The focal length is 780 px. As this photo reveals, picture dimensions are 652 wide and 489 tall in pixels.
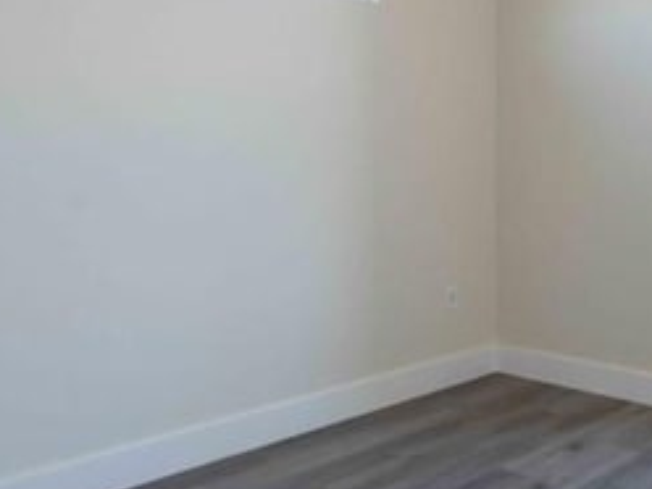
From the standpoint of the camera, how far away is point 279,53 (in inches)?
134

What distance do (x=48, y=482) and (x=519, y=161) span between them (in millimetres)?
2558

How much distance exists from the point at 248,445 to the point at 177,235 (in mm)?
919

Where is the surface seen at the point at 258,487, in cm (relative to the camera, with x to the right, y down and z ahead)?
(-20, 86, 310)

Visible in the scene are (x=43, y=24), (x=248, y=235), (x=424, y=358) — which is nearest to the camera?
(x=43, y=24)

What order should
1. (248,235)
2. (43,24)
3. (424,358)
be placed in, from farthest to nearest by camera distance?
(424,358) > (248,235) > (43,24)

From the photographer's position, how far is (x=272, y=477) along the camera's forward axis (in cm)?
319

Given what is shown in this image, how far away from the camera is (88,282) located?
304 centimetres

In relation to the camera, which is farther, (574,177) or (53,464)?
(574,177)

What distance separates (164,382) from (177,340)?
156 millimetres

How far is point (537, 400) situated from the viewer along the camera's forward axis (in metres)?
3.82

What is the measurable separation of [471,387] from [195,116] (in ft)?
6.50

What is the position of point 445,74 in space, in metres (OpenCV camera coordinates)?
(0.63, -0.89, 4.04)

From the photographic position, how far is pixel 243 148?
11.0 feet

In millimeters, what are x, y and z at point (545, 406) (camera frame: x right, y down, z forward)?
(1059, 776, 3736)

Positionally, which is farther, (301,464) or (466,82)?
(466,82)

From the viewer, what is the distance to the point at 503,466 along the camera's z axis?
10.1 feet

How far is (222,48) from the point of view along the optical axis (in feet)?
10.7

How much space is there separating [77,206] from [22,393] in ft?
2.05

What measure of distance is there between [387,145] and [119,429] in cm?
164

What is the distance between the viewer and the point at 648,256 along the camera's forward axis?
141 inches

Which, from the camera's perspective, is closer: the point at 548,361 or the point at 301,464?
the point at 301,464

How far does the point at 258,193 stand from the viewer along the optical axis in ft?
11.2
